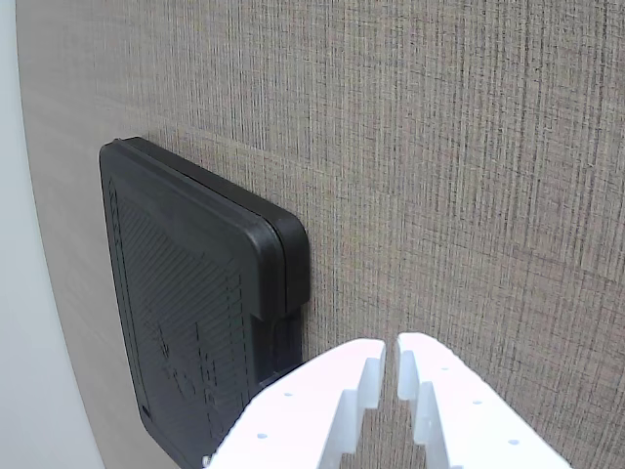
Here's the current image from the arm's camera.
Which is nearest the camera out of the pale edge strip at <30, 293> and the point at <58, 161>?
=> The point at <58, 161>.
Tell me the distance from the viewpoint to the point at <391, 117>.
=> About 12.9 cm.
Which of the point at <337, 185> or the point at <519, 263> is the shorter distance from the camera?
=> The point at <519, 263>.
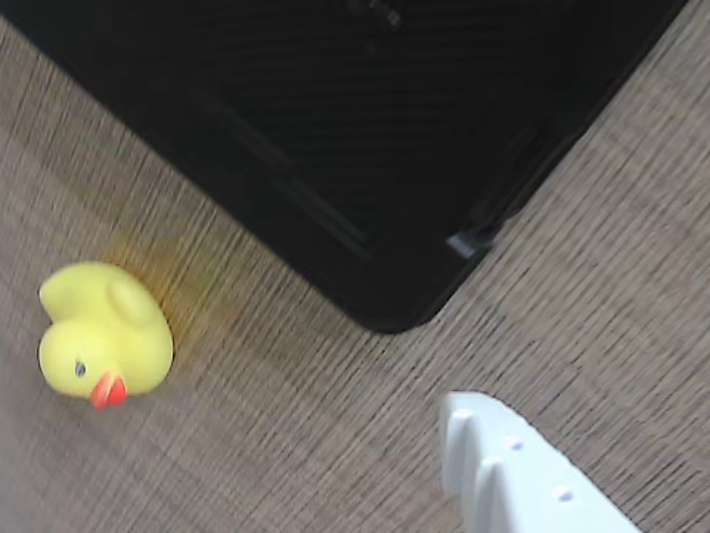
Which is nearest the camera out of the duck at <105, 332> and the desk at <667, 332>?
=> The desk.
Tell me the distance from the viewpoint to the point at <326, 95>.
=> About 13.0 cm.
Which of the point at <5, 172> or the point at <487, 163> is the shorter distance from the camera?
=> The point at <487, 163>.
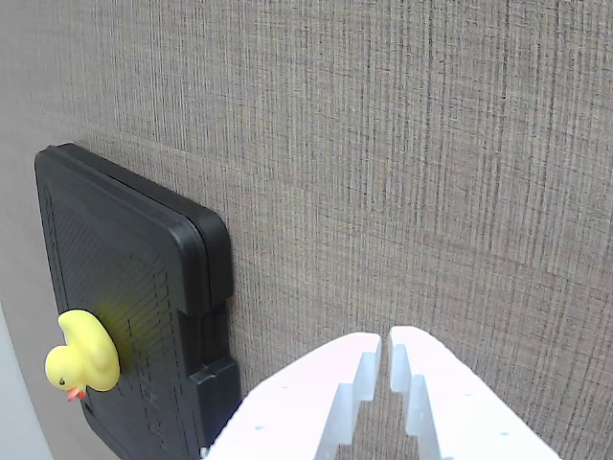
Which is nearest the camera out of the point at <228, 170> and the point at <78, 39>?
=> The point at <228, 170>.
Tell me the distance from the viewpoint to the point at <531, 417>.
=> About 11.8 cm.
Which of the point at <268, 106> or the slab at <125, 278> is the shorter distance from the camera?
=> The point at <268, 106>.
